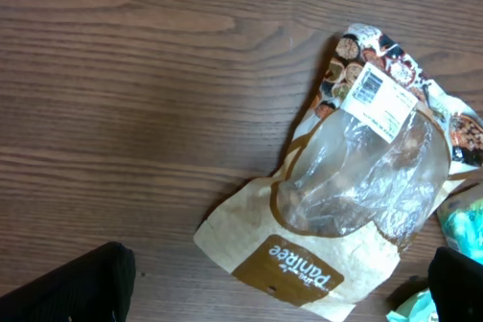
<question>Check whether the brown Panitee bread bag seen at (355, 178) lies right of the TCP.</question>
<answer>Yes</answer>
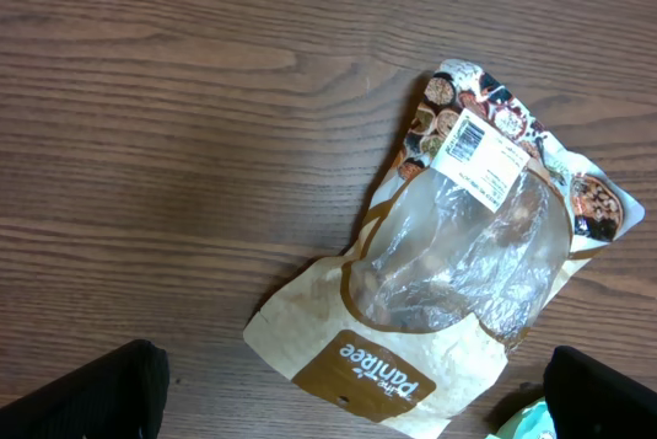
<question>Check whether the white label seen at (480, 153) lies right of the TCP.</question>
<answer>Yes</answer>
